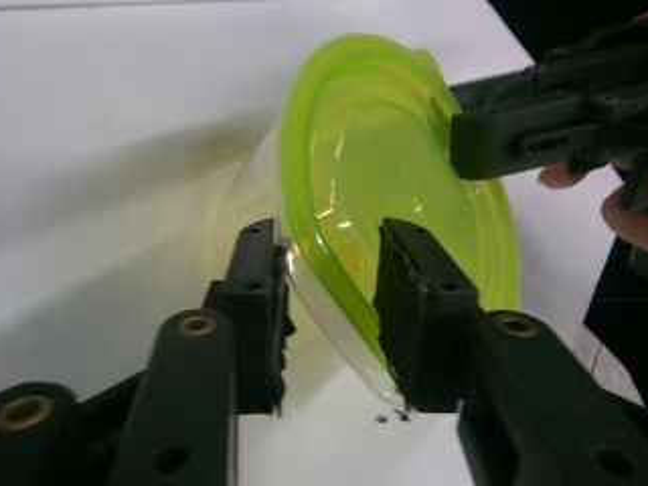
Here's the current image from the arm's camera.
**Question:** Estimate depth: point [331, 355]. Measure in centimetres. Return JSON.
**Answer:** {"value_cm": 16.9}

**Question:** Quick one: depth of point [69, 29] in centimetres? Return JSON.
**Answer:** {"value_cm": 16.1}

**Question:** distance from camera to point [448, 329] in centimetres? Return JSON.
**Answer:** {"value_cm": 7.7}

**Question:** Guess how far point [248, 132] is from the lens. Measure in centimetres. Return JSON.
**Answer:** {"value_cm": 19.3}

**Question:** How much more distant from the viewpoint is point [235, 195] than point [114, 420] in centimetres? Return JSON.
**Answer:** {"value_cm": 11.0}

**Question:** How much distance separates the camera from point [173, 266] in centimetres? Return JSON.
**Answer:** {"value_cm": 14.6}

